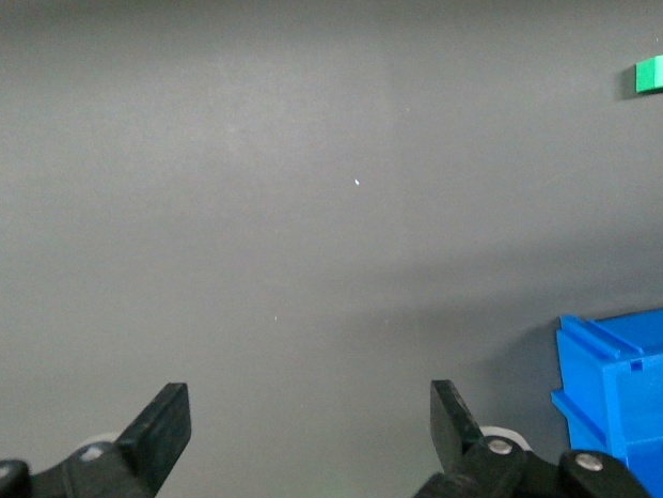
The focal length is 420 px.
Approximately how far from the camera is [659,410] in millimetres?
601

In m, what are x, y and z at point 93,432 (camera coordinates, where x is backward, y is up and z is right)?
(-0.647, -0.287, -0.374)

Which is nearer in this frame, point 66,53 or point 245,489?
point 66,53

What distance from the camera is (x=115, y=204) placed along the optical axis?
578mm

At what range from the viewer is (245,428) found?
2.087 ft

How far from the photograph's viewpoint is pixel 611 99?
1.739 feet

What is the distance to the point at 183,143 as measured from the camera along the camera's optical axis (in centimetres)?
55.9

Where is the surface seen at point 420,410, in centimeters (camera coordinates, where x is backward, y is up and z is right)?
(-62.1, -24.5, 13.4)

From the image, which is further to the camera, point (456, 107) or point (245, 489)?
point (245, 489)

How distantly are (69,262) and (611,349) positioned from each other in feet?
2.350

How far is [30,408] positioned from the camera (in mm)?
642

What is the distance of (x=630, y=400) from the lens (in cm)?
60.0

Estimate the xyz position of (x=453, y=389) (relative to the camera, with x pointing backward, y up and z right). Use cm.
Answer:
(-13.9, -4.8, 4.1)

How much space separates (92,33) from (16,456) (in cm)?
64.9

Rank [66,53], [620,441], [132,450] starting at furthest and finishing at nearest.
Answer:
[66,53] > [620,441] > [132,450]

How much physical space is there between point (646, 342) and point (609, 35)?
384mm

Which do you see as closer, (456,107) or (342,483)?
(456,107)

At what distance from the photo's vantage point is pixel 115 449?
0.357ft

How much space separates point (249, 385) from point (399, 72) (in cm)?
49.1

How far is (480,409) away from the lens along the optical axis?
2.026 feet

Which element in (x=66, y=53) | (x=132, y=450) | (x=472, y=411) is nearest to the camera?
(x=132, y=450)

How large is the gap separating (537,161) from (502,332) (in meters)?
0.244

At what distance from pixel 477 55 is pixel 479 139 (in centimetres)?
10.5
